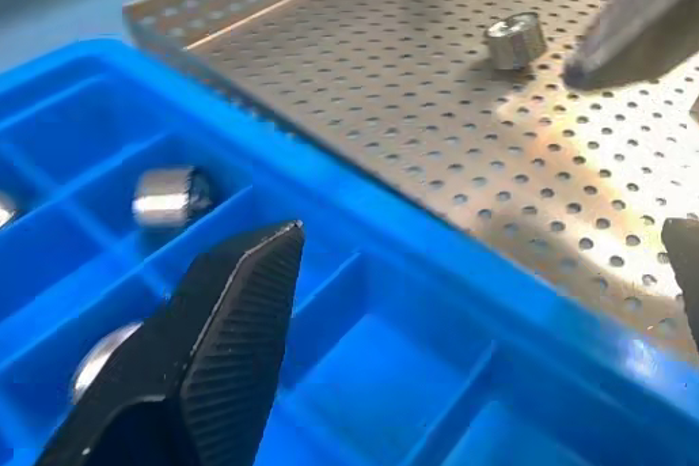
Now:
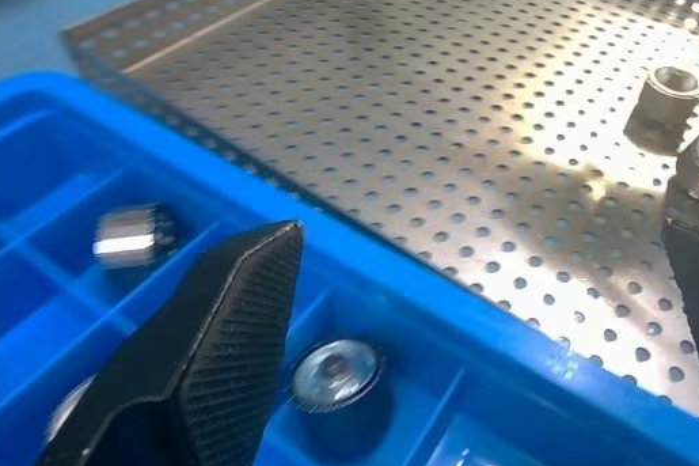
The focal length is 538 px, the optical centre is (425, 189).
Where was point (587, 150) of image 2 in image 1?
[648, 131]
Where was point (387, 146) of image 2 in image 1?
[433, 123]
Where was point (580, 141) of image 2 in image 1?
[641, 122]
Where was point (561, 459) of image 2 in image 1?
[602, 452]
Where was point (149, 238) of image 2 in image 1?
[184, 198]
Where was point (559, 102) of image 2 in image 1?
hidden
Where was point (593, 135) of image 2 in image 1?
[656, 115]
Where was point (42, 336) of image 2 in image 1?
[80, 291]
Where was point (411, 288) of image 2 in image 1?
[442, 252]
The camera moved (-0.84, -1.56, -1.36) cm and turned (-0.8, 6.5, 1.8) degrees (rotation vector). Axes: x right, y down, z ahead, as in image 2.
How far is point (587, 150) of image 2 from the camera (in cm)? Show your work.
In image 1: (648, 131)
Lens distortion: small
Corrected for the turn = (648, 131) rotated by (0.8, -6.5, -1.8) degrees = (578, 120)
Parallax in y = 120 - 150 = -30 px
Pixels from centre = 120 - 189 = -69 px
Depth = (focal length × move down - pixels from centre × move ahead) / parallax = (538 × (-1.56) - (-69) × (-1.36)) / (-30) = (-839.28 - 93.84) / (-30) = -933.12 / (-30) = 31.1 cm
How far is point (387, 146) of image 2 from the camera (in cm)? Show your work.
In image 1: (433, 123)
Lens distortion: small
Corrected for the turn = (433, 123) rotated by (0.8, -6.5, -1.8) degrees = (370, 116)
Parallax in y = 116 - 146 = -30 px
Pixels from centre = 116 - 189 = -73 px
Depth = (focal length × move down - pixels from centre × move ahead) / parallax = (538 × (-1.56) - (-73) × (-1.36)) / (-30) = (-839.28 - 99.28) / (-30) = -938.56 / (-30) = 31.3 cm
